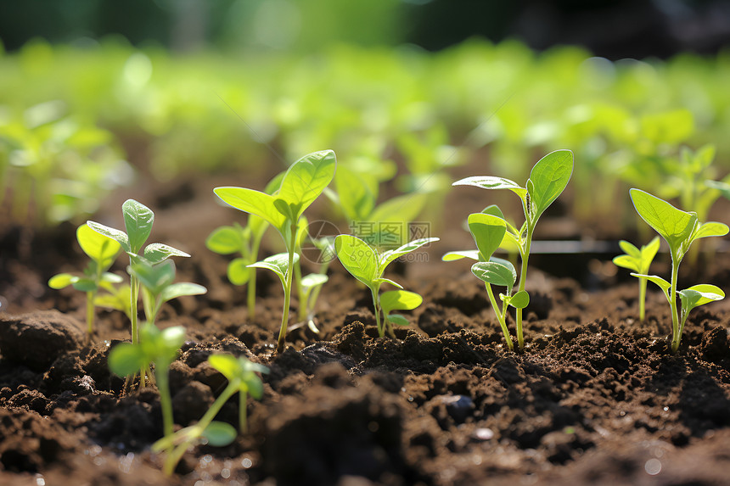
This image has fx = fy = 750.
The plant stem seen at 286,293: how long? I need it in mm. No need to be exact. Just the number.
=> 62
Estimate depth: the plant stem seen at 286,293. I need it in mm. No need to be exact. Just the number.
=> 340
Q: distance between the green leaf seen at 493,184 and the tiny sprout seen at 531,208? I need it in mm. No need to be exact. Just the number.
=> 32
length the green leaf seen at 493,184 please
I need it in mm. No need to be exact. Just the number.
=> 32
